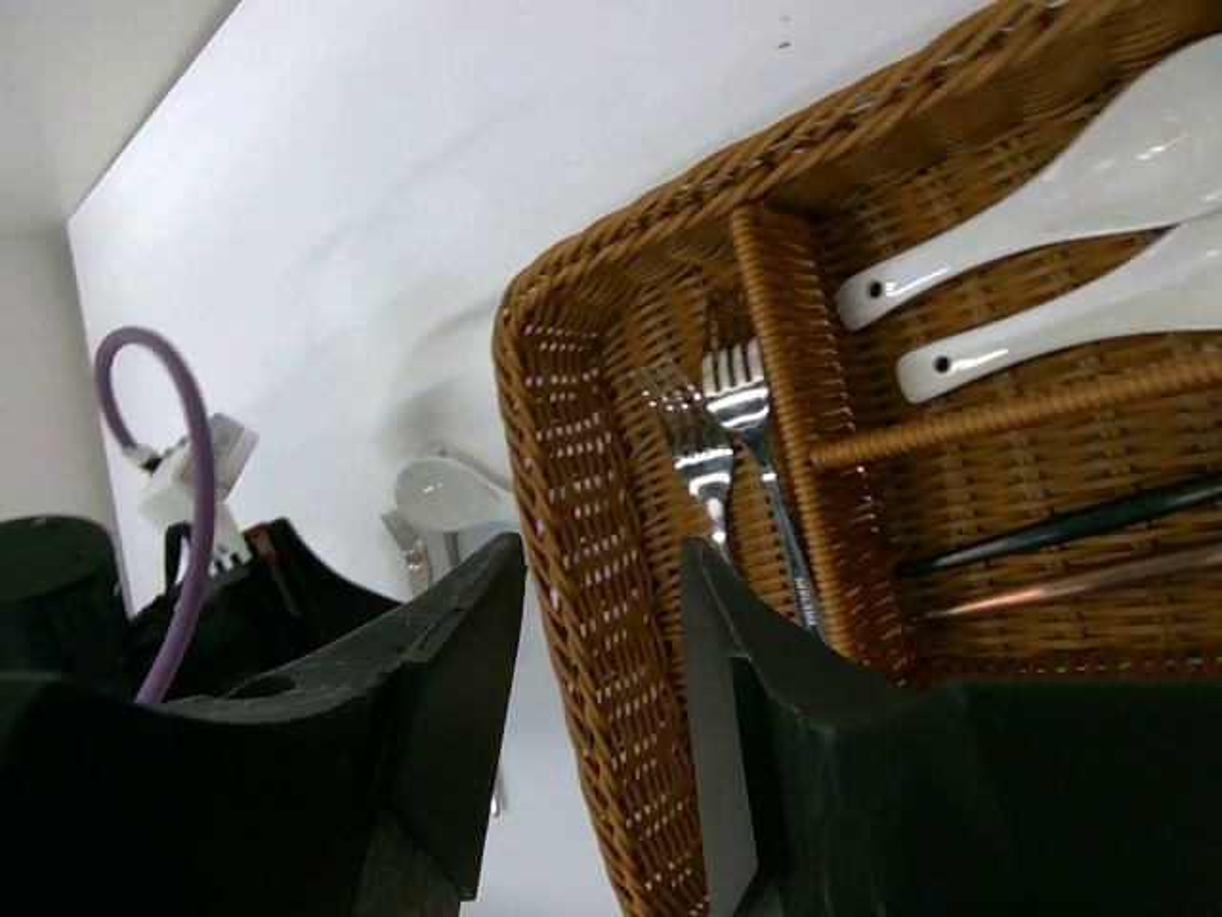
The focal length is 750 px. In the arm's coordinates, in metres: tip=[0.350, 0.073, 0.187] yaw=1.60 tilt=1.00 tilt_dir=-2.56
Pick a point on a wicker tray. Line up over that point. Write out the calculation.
Wicker tray: pixel (909, 151)
Where the gripper would land: (854, 490)
Gap right in the image ≈ 0.012 m
Gap up in the image ≈ 0.108 m
Image right, in the arm's axes = (cos(yaw), sin(yaw)) = (cos(1.60), sin(1.60)) = (-0.029, 1.000)
Image up, in the arm's axes = (-sin(yaw), cos(yaw)) = (-1.000, -0.029)
Move = gap right * image right + gap up * image up = 0.012 * (-0.029, 1.000) + 0.108 * (-1.000, -0.029) = (-0.108, 0.009) m
Target = tip + move = (0.350, 0.073) + (-0.108, 0.009) = (0.242, 0.082) m
Distance to move = sqrt((-0.108)^2 + 0.009^2) = 0.108 m
Lined up to begin with (within 0.02 m)? 0.108 >= 0.02, so no
